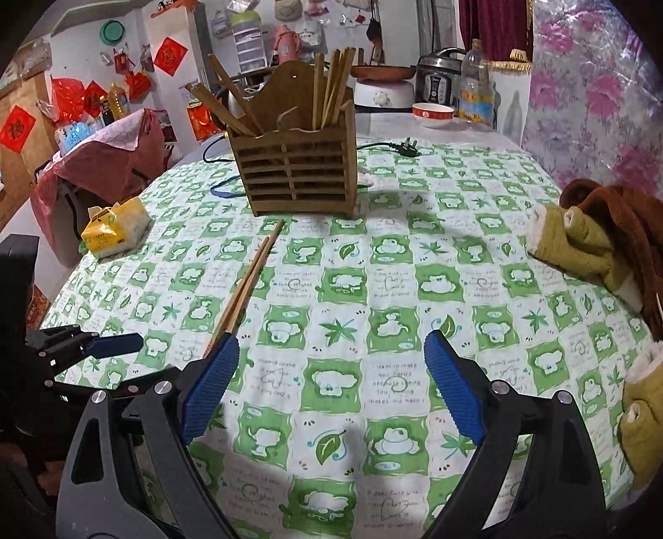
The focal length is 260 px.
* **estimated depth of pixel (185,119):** 191.2 centimetres.
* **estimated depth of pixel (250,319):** 22.2 centimetres.
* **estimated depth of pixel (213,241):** 31.2 centimetres.
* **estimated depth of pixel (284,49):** 143.2 centimetres.
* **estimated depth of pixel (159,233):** 35.3 centimetres.
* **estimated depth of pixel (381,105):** 70.6 centimetres.
